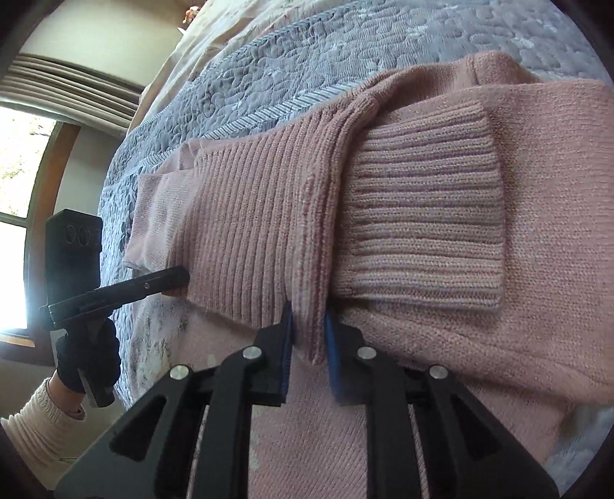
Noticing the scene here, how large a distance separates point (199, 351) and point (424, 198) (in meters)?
0.20

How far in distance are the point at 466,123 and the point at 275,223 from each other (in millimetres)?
111

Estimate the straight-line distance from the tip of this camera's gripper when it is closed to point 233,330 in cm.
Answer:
6.7

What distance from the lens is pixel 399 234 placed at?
9.7cm

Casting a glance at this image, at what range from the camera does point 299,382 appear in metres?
0.12

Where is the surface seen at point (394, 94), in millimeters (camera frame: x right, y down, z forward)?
(52, -94, 111)

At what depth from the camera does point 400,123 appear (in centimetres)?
10.1

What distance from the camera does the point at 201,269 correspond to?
0.17 meters

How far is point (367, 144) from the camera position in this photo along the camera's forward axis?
110 mm

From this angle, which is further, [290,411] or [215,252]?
[215,252]

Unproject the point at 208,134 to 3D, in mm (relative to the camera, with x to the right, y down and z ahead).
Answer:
(-130, -154, 262)

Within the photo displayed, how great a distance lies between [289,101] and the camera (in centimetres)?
19.2

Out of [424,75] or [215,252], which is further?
[215,252]

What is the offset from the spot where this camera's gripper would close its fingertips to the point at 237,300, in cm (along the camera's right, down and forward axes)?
(-4.5, -0.6, 1.2)

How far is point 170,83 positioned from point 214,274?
0.60m

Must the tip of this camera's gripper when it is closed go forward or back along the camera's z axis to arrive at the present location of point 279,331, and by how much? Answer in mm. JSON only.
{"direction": "back", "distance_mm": 37}

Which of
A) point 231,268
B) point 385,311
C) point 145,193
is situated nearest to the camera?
point 385,311

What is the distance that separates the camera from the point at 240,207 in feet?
0.50

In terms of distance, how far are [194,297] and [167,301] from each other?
79 mm

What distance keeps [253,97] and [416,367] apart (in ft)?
0.94

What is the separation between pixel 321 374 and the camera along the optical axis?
11.7cm

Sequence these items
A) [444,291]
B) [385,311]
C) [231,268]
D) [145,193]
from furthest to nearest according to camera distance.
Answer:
1. [145,193]
2. [231,268]
3. [385,311]
4. [444,291]

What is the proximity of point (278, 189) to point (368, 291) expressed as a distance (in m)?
0.07

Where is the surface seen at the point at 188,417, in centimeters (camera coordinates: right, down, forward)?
(-3.5, 4.9, 5.0)

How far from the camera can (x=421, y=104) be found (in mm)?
95

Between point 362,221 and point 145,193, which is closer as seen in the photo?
point 362,221

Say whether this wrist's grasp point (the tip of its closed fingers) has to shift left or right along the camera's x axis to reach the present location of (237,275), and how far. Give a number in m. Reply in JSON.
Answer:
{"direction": "left", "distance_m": 0.044}
